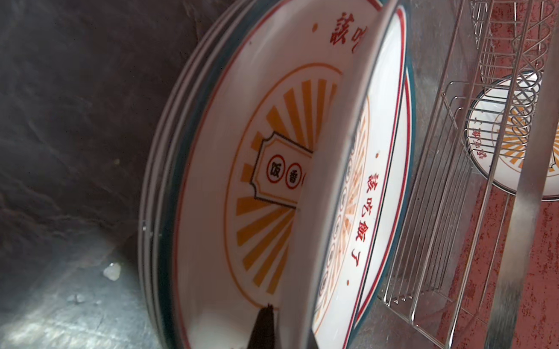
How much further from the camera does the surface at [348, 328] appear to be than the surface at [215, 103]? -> approx. 4.1 inches
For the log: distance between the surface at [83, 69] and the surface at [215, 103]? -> approx. 1.7 inches
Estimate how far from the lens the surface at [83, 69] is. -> approx. 3.4 inches
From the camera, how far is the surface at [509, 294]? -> approx. 7.6 inches
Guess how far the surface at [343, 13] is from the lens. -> approx. 5.1 inches
